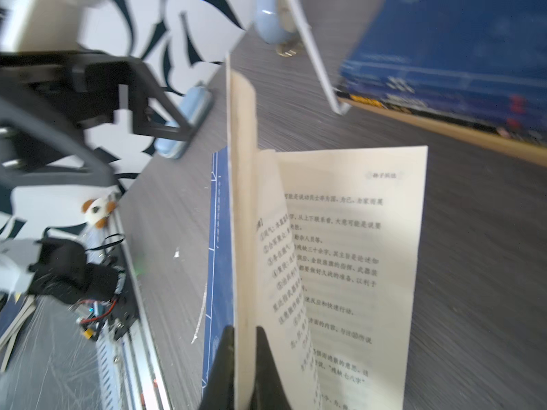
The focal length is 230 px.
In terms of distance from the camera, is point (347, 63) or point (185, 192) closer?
point (347, 63)

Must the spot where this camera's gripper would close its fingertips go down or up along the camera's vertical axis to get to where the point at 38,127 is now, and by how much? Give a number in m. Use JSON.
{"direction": "up", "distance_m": 0.094}

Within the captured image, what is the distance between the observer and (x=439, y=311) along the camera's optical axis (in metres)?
0.213

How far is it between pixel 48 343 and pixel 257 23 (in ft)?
2.632

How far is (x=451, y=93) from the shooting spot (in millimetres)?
208

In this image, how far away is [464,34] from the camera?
20.8 cm

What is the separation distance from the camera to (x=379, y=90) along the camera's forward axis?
0.254 m

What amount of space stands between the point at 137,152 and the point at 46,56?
0.540 meters

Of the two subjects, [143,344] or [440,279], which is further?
[143,344]

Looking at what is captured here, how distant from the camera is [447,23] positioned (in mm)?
219

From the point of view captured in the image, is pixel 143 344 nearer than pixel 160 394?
No

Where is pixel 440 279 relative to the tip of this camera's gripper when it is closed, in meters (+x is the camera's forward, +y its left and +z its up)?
(0.128, -0.157, -0.011)

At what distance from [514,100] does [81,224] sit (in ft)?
2.875

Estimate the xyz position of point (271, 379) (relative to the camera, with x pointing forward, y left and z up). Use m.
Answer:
(0.068, 0.001, -0.048)

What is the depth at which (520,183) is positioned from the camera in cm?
22.6

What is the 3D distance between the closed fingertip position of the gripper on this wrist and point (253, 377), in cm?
2.4

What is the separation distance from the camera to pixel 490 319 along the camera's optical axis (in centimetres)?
19.9

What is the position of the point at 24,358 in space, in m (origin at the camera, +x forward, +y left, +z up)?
(0.511, 0.635, -0.368)

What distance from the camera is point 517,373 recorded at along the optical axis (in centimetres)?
18.2

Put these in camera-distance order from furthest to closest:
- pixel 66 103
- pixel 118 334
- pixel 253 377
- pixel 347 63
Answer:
pixel 118 334 > pixel 347 63 > pixel 66 103 > pixel 253 377

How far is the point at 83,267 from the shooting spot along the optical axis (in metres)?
0.365

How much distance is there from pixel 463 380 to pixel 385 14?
0.321 metres

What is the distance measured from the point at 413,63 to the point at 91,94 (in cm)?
28.8

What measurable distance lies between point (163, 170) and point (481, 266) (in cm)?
56.1

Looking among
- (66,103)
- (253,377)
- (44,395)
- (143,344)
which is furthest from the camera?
(44,395)

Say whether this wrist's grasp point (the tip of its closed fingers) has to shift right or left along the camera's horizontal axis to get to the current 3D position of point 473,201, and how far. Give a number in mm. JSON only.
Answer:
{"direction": "right", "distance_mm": 194}

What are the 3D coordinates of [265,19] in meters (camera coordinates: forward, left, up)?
(0.408, 0.016, 0.305)
